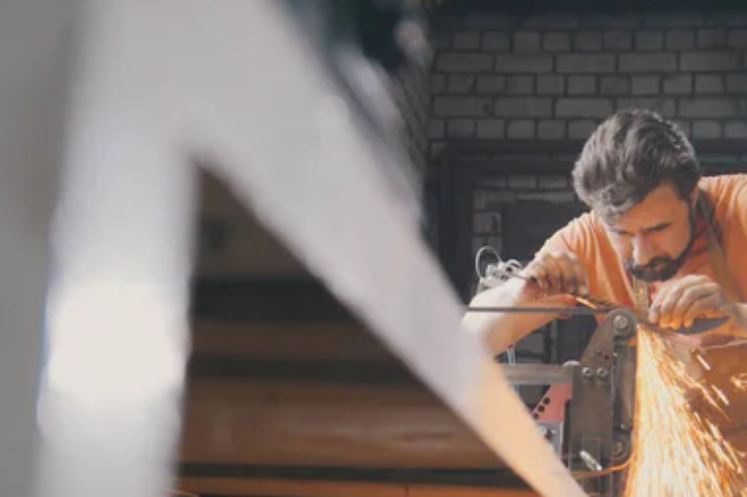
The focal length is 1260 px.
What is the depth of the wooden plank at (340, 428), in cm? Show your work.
Edges: (180, 454), (502, 464)
True size ~ 20.1 cm
Size in pixels = sqrt((502 - 180)**2 + (464 - 454)**2) = 322 px
Depth = focal length * true size / size in pixels = 1260 * 20.1 / 322 = 78.7 cm
